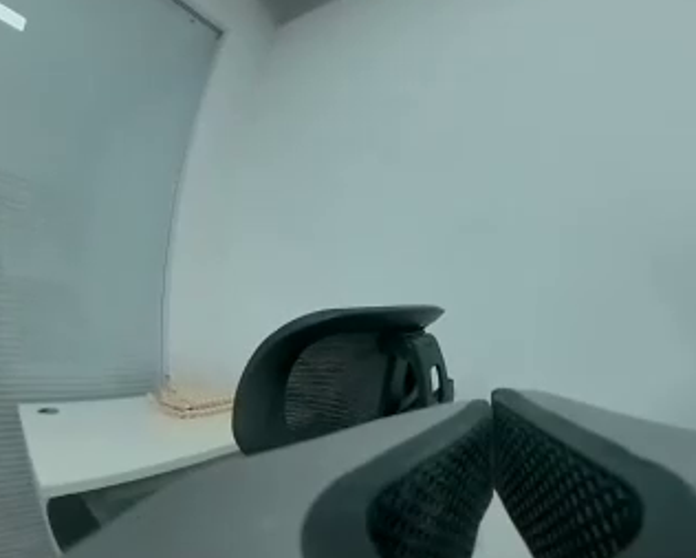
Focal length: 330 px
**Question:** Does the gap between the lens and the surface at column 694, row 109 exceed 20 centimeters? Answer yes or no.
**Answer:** Yes

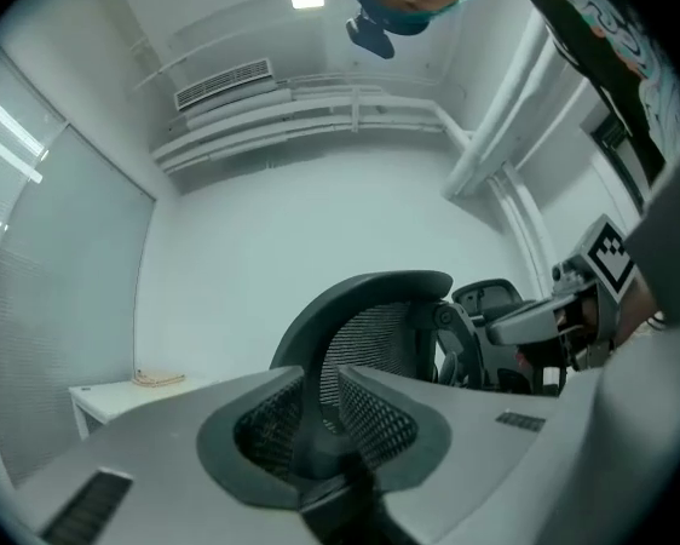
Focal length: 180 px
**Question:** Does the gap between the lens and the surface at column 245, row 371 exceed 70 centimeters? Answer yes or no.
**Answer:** Yes

